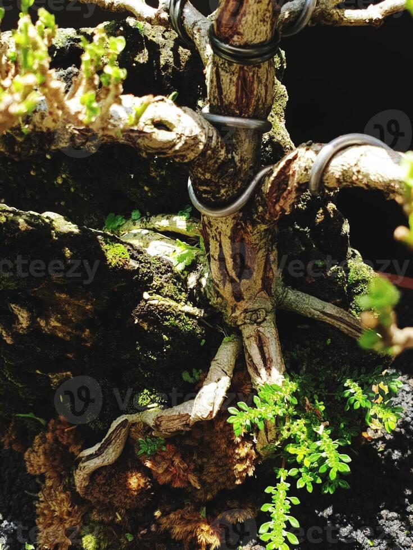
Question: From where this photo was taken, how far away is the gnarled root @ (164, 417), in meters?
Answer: It's roughly 0.392 meters from the lens.

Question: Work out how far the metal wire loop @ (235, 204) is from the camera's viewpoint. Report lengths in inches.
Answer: That's 13.5 inches.

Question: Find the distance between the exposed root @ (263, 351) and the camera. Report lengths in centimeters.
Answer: 39.1 centimeters or so.

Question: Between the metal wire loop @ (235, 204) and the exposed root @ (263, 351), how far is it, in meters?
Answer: Around 0.089 meters, point to point.

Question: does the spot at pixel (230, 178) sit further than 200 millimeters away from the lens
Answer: yes

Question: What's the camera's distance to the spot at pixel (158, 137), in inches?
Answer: Roughly 12.0 inches.

